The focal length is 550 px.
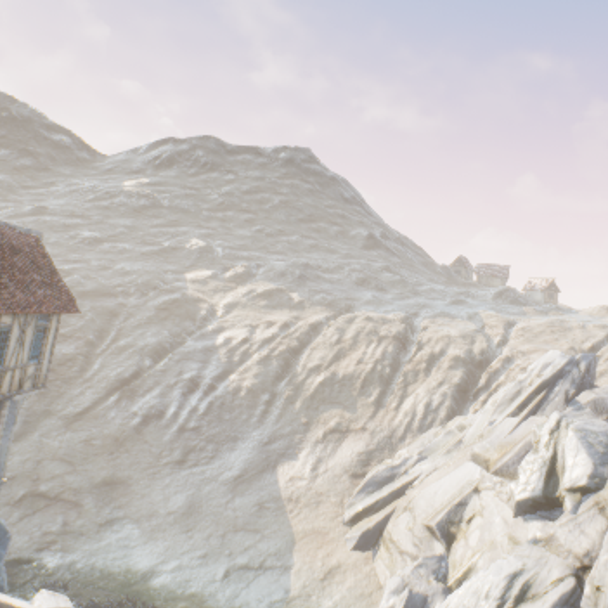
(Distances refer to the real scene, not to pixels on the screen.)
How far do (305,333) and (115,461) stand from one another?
22043 mm

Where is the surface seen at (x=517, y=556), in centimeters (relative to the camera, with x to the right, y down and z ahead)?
(862, 993, 2293)

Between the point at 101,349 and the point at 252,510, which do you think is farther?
the point at 101,349

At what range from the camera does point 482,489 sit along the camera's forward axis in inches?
1132

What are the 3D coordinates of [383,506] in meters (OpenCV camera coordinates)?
(4.90, 11.51, 34.17)

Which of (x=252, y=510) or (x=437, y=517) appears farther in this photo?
(x=252, y=510)

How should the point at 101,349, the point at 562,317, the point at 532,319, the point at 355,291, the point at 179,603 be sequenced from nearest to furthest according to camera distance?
the point at 179,603, the point at 101,349, the point at 532,319, the point at 562,317, the point at 355,291

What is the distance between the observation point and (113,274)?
220 ft

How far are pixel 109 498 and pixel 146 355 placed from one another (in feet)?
52.7

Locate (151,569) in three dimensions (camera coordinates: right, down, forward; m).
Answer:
(-7.11, 12.69, 31.41)

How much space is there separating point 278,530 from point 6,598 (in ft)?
101

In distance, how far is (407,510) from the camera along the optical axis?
3199cm

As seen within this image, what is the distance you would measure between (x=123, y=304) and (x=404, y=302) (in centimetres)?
3374

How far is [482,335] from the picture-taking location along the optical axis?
5566cm

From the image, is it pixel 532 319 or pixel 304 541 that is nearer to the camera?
pixel 304 541

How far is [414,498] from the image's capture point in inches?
1271

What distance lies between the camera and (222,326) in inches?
2290

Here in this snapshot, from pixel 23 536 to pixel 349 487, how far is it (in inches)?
686

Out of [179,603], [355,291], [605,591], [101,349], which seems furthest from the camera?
[355,291]

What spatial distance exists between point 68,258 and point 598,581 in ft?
212

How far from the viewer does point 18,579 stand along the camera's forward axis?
30073 mm

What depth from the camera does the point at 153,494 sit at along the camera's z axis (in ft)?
123

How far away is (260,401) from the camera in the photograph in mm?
46440
